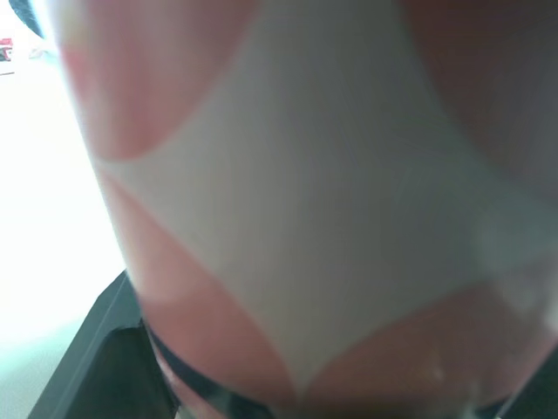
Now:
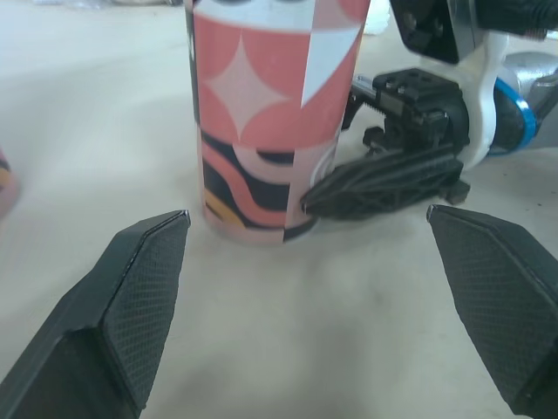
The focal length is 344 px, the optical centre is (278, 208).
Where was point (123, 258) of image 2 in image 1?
on the gripper
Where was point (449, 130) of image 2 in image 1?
out of view
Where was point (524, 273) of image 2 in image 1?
out of view
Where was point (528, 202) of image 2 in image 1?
out of view
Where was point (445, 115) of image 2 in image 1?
out of view
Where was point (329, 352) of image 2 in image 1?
out of view
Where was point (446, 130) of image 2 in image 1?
out of view
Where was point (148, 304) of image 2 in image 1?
on the gripper
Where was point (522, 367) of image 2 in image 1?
on the gripper
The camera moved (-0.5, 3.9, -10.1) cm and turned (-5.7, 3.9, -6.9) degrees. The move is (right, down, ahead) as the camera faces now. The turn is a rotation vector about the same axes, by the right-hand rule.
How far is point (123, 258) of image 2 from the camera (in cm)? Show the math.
Same point in image 1: it moves with the camera, so can't triangulate
Estimated depth ≈ 6.8 cm
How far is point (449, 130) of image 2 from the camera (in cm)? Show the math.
Same point in image 1: out of view, so can't triangulate
Estimated depth ≈ 17.8 cm
